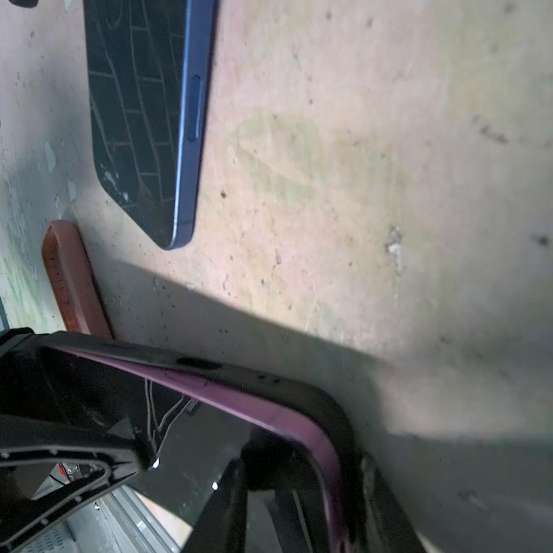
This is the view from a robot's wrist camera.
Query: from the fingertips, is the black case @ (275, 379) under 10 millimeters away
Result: No
